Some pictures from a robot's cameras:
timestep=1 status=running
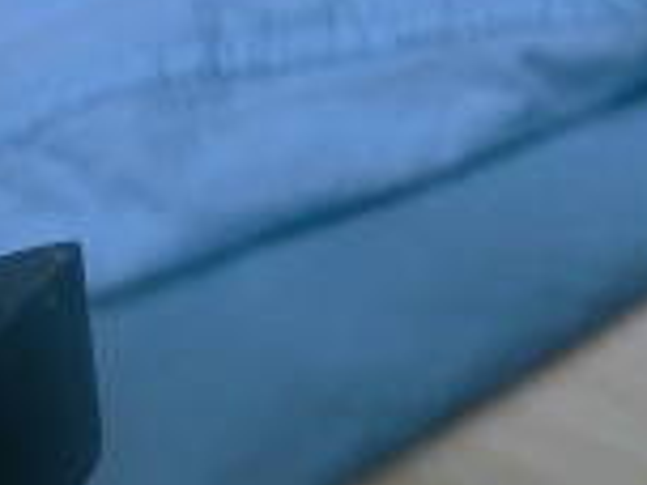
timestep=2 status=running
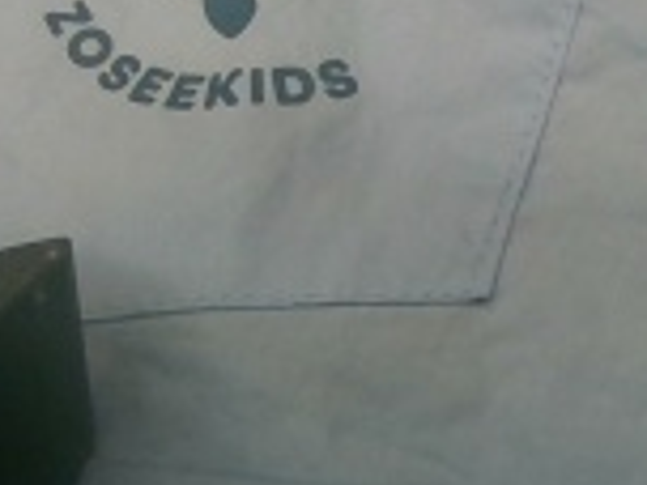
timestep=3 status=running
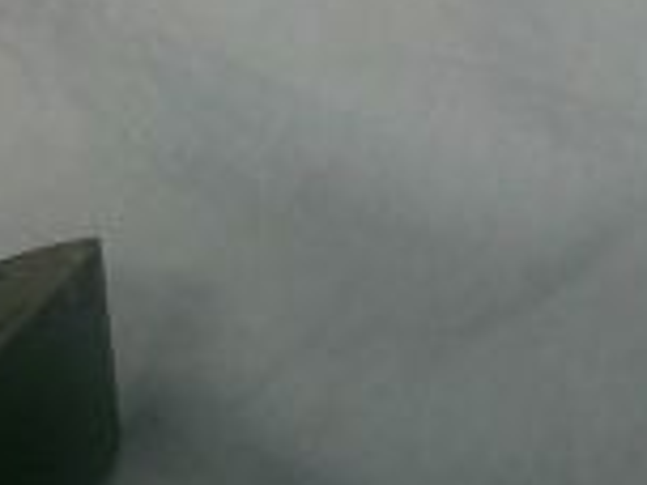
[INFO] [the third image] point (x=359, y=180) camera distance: 4.5 inches.
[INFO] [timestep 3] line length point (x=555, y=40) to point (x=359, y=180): 1.3 inches.
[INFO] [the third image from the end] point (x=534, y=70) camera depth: 5.4 inches.
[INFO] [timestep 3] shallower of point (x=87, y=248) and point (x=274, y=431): Point (x=87, y=248).
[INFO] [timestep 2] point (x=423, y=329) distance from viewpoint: 3.5 inches.
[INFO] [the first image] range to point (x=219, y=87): 5.7 inches.
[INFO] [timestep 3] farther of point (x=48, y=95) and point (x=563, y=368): Point (x=48, y=95).
